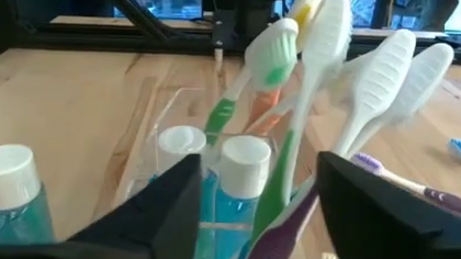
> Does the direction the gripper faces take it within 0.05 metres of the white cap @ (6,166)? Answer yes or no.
no
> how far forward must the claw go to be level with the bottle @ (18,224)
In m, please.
roughly 0.032 metres
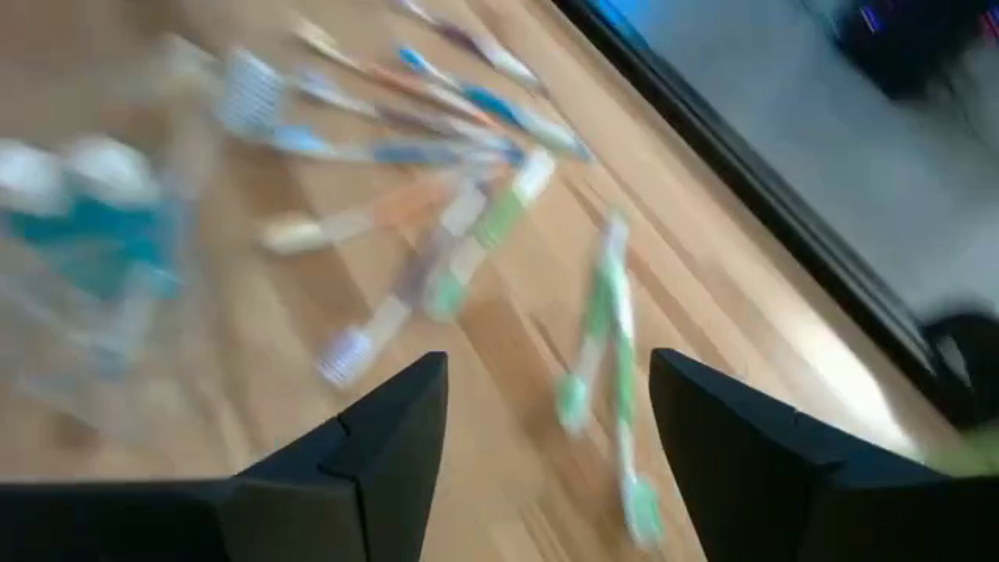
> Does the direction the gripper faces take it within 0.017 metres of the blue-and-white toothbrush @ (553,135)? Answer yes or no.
no
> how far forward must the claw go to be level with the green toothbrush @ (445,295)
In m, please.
roughly 0.205 metres
